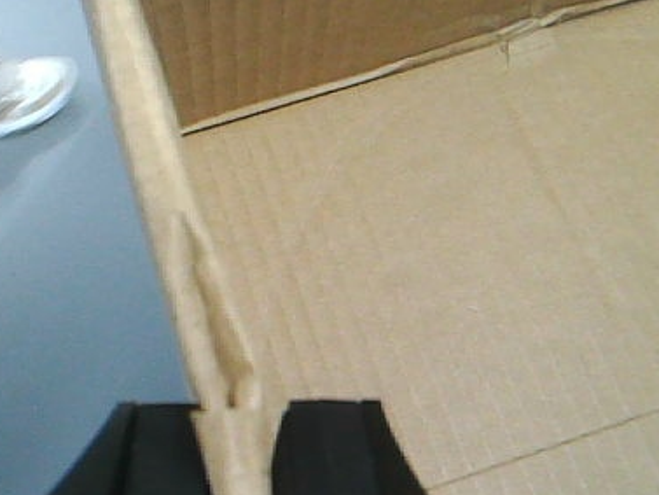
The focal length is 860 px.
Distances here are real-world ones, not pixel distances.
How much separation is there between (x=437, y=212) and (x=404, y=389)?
6.4 centimetres

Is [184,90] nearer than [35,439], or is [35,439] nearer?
[184,90]

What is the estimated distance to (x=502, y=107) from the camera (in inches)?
13.03

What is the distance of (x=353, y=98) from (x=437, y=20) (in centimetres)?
4.1

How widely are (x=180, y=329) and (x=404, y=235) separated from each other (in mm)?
203

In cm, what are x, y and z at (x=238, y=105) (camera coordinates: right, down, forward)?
(-3.4, -5.3, 31.7)

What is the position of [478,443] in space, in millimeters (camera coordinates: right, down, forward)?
(48, 64, 294)

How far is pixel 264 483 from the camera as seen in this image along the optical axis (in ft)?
0.32

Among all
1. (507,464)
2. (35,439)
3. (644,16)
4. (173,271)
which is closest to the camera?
(173,271)

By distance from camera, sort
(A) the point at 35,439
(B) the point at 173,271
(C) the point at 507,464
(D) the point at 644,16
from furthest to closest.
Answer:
(A) the point at 35,439 → (D) the point at 644,16 → (C) the point at 507,464 → (B) the point at 173,271

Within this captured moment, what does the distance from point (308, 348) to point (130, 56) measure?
0.18 meters

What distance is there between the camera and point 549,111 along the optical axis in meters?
0.33

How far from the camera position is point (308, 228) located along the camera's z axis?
0.32 metres

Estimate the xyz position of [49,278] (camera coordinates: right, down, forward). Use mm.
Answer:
(-374, 43, 1124)

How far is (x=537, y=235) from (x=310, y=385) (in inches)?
3.73

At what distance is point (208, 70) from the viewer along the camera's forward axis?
29.2 centimetres

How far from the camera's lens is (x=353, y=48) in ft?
1.00

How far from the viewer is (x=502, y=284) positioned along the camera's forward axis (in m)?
0.30

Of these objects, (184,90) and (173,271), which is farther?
(184,90)

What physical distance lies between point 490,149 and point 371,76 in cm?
5.1

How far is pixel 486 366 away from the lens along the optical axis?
29.7 cm

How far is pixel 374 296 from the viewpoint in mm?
303

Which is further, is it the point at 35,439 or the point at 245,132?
the point at 35,439
